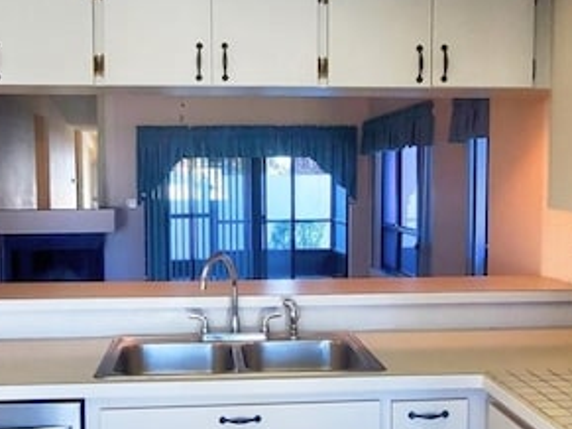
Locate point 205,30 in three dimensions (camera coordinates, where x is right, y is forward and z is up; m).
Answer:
(-0.23, 2.52, 0.55)

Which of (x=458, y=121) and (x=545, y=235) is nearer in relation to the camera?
(x=545, y=235)

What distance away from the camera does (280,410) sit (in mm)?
2189

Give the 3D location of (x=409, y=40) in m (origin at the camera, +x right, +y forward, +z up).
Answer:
(0.38, 2.54, 0.54)

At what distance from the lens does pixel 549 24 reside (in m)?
2.52

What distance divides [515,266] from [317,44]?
1.46m

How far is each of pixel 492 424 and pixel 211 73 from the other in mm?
1305

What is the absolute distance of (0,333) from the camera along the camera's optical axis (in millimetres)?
2753

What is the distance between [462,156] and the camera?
18.9ft

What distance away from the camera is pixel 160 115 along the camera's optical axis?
8151mm

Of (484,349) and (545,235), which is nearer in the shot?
(484,349)

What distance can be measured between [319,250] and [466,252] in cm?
327

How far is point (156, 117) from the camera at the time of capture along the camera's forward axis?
816 centimetres

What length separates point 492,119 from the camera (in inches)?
149

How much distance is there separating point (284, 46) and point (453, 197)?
359 cm

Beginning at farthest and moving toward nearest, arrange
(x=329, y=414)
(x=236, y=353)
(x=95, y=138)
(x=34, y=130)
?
(x=95, y=138), (x=34, y=130), (x=236, y=353), (x=329, y=414)

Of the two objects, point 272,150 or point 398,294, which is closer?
point 398,294

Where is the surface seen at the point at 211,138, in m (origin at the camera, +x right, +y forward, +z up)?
(-0.72, 8.26, 0.74)

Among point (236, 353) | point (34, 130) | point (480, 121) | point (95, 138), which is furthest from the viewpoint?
point (95, 138)

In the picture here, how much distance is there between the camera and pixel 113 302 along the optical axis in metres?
2.71

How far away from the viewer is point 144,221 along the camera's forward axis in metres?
8.17

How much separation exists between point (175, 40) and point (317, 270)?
20.9ft

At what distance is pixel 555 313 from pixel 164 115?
233 inches
